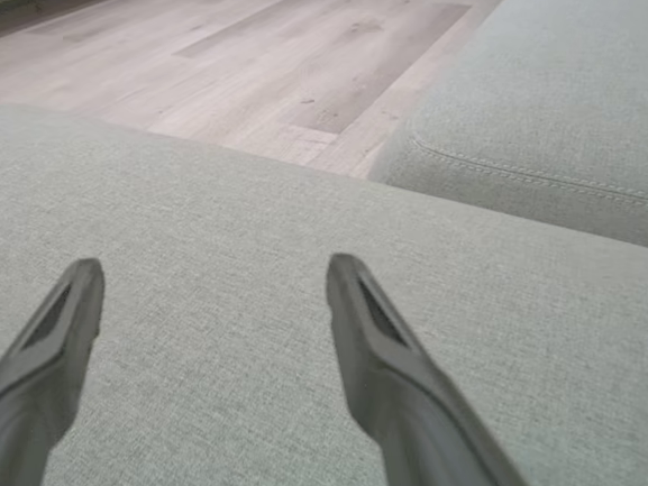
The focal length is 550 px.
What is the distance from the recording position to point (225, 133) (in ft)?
4.26

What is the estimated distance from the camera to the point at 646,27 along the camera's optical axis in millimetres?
723

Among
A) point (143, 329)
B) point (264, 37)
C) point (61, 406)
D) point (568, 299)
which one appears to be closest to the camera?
point (61, 406)

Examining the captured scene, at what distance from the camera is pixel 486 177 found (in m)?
0.51

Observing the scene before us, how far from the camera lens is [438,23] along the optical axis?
2013 mm

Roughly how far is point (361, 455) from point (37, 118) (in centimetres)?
46.0

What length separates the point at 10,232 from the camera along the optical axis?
31.5 centimetres

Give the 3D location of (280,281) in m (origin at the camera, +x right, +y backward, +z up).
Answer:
(-0.023, -0.290, -0.020)

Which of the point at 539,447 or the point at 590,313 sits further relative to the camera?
the point at 590,313

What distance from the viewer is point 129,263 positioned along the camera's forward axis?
0.966 ft

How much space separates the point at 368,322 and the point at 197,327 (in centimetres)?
18.1

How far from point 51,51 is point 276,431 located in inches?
78.12

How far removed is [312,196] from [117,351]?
183 millimetres

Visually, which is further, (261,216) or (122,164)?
(122,164)

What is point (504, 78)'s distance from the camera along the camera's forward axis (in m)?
0.61

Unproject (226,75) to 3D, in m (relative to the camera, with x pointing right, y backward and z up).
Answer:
(-0.285, -1.598, 0.495)

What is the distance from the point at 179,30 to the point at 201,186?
71.07 inches

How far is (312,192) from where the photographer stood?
38.5 centimetres

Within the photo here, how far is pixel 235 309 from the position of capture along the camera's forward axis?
0.885ft

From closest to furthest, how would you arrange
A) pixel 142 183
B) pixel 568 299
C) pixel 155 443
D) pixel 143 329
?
pixel 155 443
pixel 143 329
pixel 568 299
pixel 142 183

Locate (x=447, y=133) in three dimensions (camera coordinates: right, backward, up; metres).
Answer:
(0.111, -0.544, 0.102)

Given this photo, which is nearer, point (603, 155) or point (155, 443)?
point (155, 443)

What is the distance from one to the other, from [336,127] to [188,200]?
1.01 m
